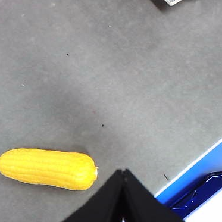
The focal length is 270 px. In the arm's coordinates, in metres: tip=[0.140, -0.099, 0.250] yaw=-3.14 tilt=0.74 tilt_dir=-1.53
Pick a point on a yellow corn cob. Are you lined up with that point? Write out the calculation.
Yellow corn cob: pixel (45, 168)
Spot straight below the gripper: (131, 217)
Offset right in the image ≈ -0.104 m
Offset up in the image ≈ 0.056 m
Image right, in the arm's axes = (cos(yaw), sin(yaw)) = (cos(-3.14), sin(-3.14)) = (-1.000, -0.002)
Image up, in the arm's axes = (-sin(yaw), cos(yaw)) = (0.002, -1.000)
Move = offset right × image right + offset up × image up = -0.104 × (-1.000, -0.002) + 0.056 × (0.002, -1.000) = (0.104, -0.056) m
New position = tip + move = (0.140, -0.099) + (0.104, -0.056) = (0.244, -0.155) m
Length of the move = √(0.104² + (-0.056)²) = 0.118 m
Lined up (within 0.02 m)? 0.118 ≥ 0.02, so no
